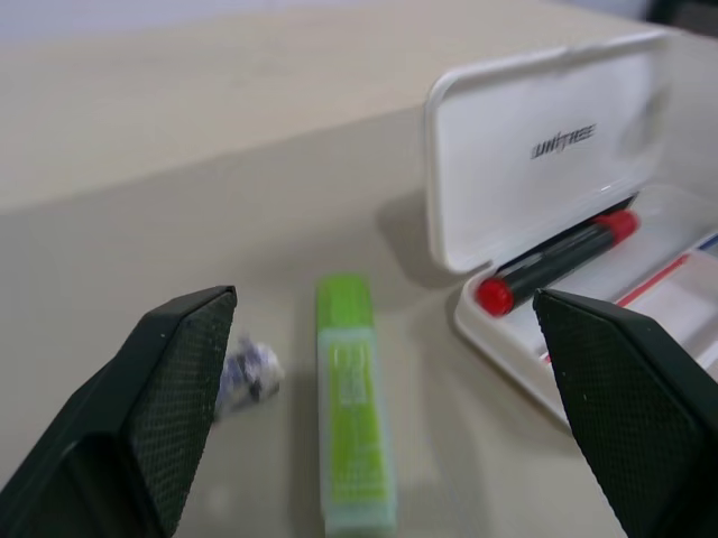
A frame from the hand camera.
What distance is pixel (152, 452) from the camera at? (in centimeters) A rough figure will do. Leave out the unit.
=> 6
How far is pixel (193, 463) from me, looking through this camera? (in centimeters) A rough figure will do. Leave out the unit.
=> 8
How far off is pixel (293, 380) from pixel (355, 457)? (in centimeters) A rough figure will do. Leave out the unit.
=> 5
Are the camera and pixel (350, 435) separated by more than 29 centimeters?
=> No
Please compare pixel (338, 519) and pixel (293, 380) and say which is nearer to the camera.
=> pixel (338, 519)
